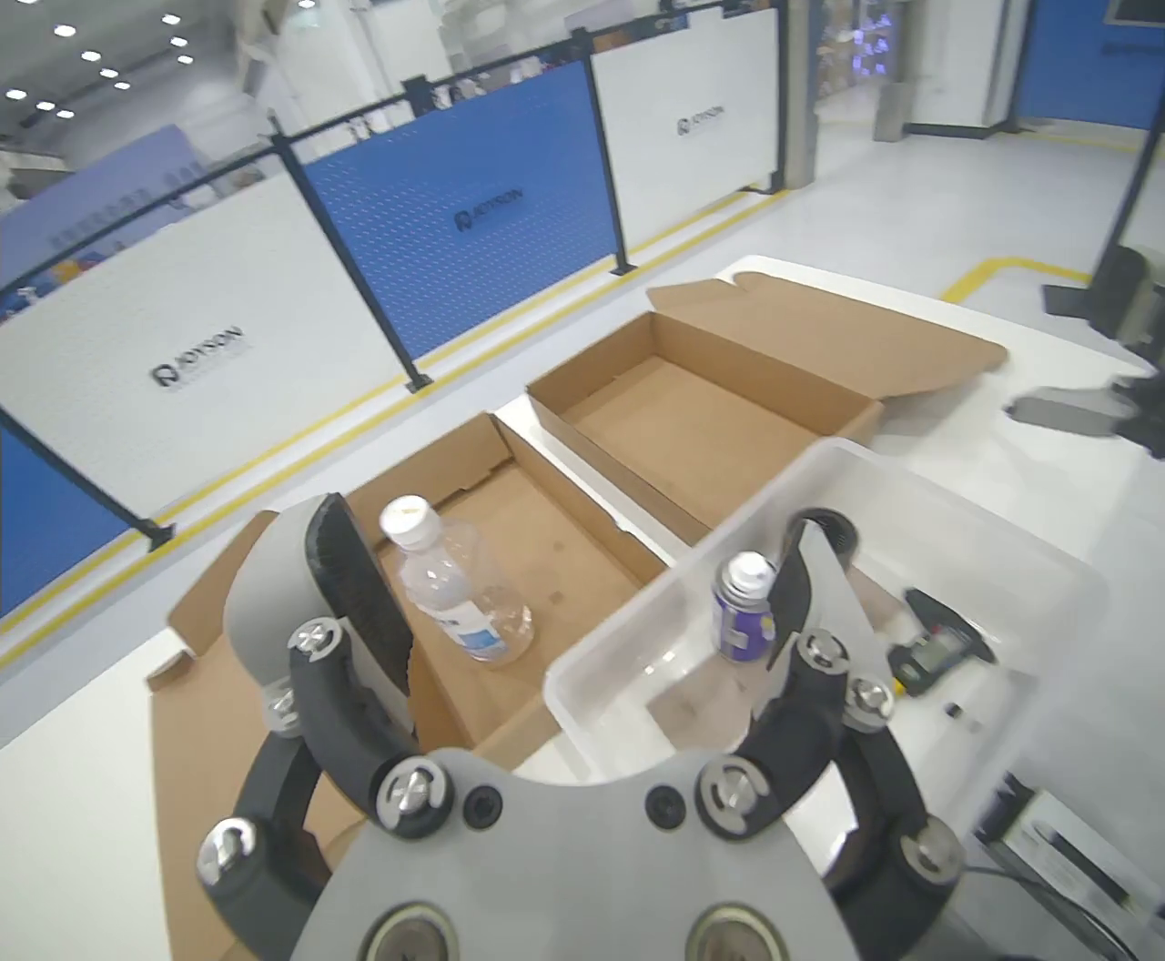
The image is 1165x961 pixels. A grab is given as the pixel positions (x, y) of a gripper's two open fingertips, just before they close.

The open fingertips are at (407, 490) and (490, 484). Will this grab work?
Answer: No

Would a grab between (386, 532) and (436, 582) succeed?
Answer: Yes

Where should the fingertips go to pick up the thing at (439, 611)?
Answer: [[388, 579], [464, 509]]

